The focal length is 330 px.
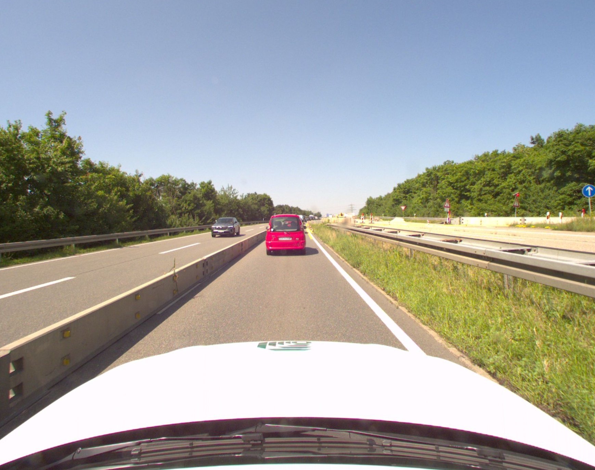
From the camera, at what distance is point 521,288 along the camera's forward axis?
4.98m

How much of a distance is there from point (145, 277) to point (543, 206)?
1611 inches

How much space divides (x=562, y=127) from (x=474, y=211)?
18.2 m

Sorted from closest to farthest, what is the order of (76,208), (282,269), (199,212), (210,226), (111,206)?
1. (282,269)
2. (76,208)
3. (111,206)
4. (210,226)
5. (199,212)

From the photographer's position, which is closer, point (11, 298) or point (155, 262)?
point (11, 298)

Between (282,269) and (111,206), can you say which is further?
(111,206)

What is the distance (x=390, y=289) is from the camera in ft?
21.0

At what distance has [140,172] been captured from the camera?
32.4 metres

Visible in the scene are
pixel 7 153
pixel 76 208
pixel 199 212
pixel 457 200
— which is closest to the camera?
pixel 7 153

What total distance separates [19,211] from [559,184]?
46.5 meters

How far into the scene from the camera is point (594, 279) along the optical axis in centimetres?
334

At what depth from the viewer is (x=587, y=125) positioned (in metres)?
35.2

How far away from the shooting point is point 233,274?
30.0 ft

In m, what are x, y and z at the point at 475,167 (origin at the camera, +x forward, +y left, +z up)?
(52.55, -27.42, 10.46)

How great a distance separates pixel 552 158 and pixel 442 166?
108 feet

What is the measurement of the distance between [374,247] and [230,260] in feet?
16.6

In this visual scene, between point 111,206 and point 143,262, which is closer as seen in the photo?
point 143,262

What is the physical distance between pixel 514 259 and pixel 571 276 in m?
0.71

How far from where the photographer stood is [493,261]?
192 inches

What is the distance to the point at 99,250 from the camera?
1651cm

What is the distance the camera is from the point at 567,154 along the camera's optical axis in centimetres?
3426

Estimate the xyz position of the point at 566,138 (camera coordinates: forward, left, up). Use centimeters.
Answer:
(3465, -2707, 976)

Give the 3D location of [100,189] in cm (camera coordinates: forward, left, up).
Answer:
(2541, 1575, 356)
